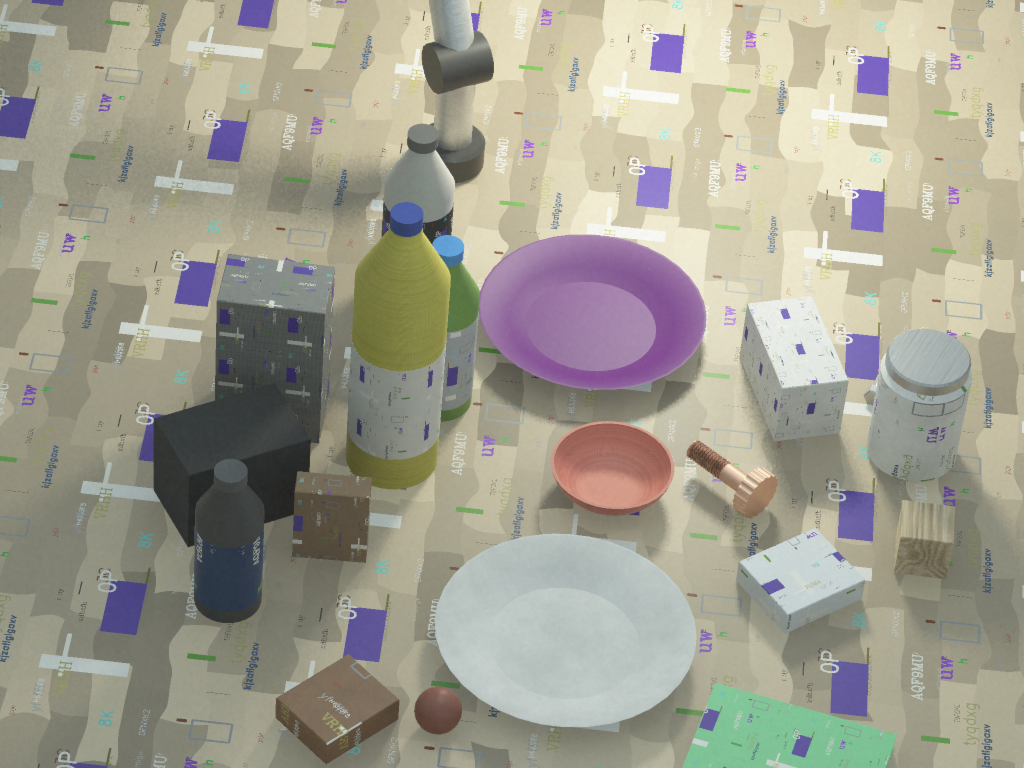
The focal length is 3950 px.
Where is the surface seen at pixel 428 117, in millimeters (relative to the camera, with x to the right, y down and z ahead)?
(-88, -280, 4152)

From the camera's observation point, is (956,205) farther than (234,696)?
Yes

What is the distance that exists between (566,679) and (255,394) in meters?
0.403

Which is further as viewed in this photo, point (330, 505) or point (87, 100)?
point (87, 100)

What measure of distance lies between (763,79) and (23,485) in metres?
0.985

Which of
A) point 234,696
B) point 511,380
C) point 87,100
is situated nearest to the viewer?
point 234,696

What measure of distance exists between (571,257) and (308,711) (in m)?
0.679

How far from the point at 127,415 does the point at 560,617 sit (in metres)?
0.481

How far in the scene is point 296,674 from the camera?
3575 mm

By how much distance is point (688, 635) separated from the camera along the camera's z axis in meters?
3.612

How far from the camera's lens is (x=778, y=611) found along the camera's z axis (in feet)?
11.962

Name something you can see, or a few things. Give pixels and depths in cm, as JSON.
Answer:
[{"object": "box", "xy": [337, 709], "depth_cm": 351.1}]

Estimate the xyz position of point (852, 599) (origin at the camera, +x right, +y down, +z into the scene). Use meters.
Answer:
(0.317, 0.201, 3.680)

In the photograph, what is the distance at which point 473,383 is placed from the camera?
3865mm

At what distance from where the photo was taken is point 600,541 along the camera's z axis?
3689 mm

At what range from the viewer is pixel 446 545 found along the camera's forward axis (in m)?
3.704

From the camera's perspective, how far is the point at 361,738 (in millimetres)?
3517

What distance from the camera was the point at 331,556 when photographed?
3.677 metres
